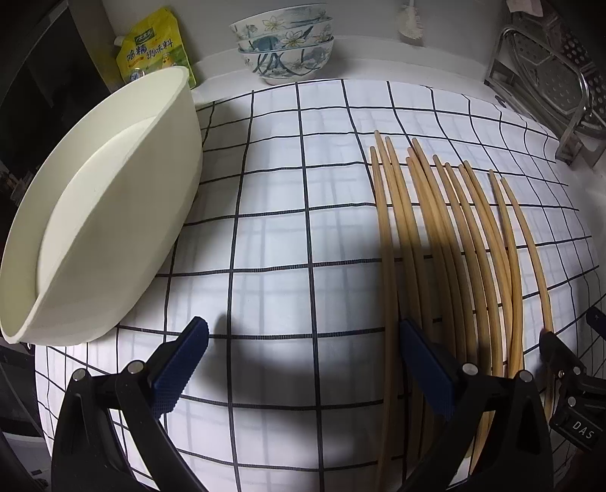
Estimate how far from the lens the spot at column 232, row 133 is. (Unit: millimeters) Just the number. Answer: 191
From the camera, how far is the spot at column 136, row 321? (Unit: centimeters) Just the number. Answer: 12.6
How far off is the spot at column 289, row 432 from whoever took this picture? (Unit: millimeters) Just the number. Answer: 94
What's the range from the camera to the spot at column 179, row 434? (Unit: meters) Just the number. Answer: 0.093
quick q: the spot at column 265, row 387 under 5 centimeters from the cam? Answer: nope
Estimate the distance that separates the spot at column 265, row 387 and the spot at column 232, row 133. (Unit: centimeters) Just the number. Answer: 20.7
